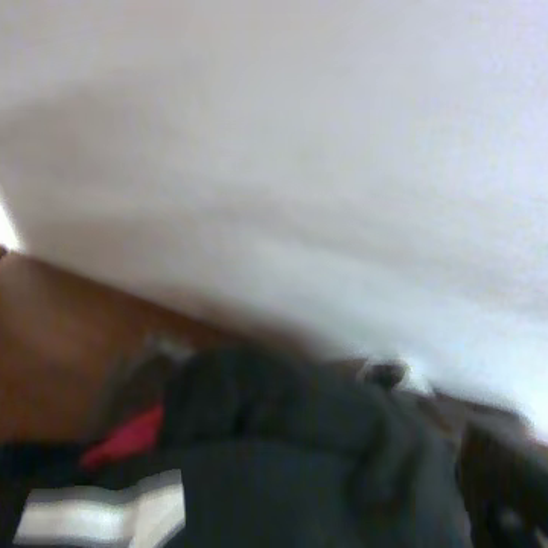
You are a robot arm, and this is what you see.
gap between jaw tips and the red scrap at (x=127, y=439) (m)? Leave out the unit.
0.164

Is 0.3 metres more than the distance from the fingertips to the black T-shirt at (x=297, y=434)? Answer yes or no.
yes

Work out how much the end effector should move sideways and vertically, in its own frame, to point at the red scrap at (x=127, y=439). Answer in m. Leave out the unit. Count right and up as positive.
[-0.046, -0.109]

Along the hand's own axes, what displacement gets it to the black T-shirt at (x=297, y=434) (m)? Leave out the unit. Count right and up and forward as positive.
[0.036, -0.095, 0.103]

